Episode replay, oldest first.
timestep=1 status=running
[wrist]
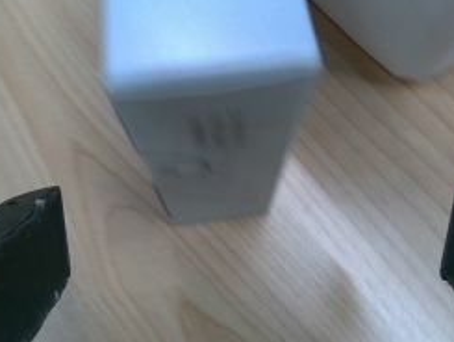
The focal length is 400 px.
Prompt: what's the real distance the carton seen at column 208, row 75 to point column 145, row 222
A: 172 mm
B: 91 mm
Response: B

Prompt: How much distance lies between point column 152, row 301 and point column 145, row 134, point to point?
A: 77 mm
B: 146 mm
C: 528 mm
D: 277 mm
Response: A

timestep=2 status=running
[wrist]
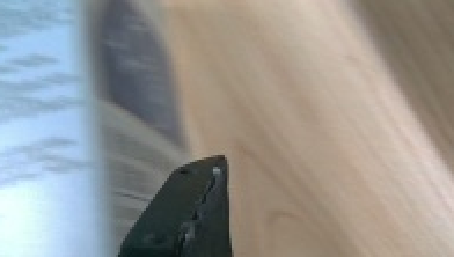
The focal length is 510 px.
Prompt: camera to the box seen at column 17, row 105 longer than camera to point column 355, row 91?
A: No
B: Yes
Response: A

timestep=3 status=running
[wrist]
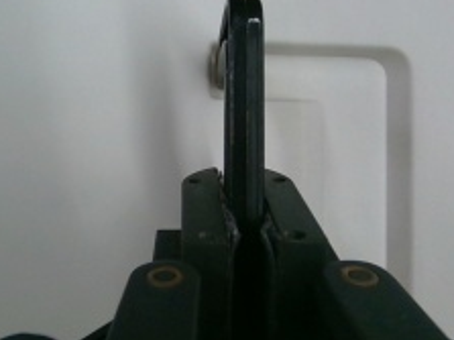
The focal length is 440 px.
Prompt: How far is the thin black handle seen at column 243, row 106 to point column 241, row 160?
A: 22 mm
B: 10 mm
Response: B

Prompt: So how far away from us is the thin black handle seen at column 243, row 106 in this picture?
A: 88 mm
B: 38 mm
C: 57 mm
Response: A

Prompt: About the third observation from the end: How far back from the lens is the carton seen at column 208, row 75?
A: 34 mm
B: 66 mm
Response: B

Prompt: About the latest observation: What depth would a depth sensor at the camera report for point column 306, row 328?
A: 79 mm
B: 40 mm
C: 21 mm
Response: A

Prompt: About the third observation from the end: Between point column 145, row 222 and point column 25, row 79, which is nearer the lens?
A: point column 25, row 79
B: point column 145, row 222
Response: B

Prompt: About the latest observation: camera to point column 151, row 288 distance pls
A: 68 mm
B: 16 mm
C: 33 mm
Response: A

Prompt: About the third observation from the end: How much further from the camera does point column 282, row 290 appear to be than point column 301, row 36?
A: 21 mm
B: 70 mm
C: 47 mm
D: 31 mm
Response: B

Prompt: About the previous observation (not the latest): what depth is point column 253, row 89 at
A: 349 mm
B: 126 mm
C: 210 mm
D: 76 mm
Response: C

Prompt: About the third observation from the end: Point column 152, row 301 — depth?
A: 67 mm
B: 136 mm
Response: B

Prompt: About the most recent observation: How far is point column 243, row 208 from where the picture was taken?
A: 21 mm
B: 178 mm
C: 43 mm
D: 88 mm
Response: D

